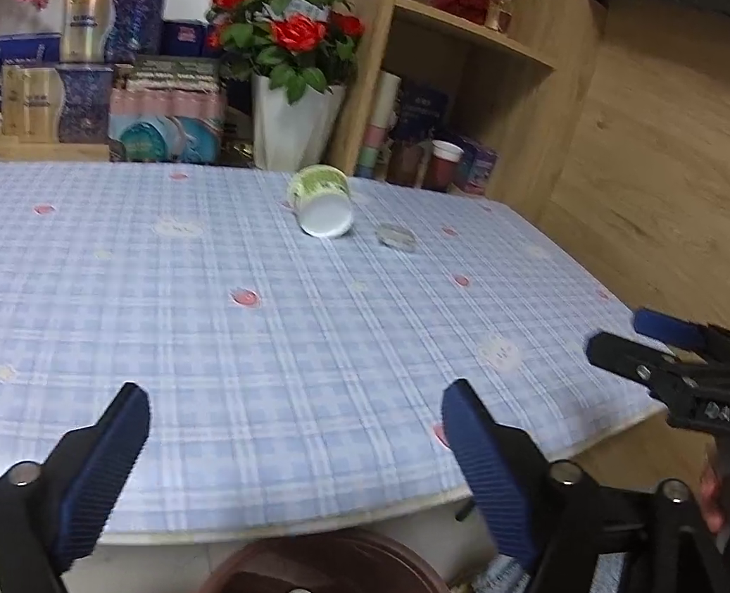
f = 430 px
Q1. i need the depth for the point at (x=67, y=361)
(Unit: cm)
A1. 28.0 cm

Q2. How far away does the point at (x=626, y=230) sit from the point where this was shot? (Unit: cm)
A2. 79.6 cm

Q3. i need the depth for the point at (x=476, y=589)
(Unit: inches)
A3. 19.1 in

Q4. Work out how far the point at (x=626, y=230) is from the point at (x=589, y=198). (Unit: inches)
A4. 5.0 in

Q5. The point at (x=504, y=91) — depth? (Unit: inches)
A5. 37.1 in

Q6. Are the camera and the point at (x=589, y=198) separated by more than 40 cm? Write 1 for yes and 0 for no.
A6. 1

